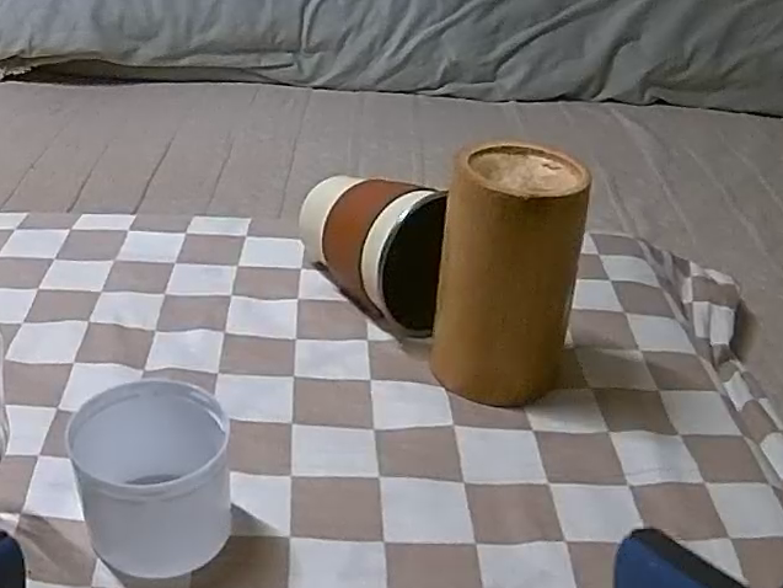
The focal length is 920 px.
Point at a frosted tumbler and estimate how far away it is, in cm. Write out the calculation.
Position in the image: (146, 447)
Endpoints: (145, 379), (151, 578)
Apparent size = sqrt((151 - 145)**2 + (578 - 379)**2) = 199 px
Real size ~ 8.4 cm
Depth = focal length * real size / apparent size = 920 * 8.4 / 199 = 38.8 cm
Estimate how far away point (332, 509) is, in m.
0.40
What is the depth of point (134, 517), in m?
0.34
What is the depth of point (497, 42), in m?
1.13
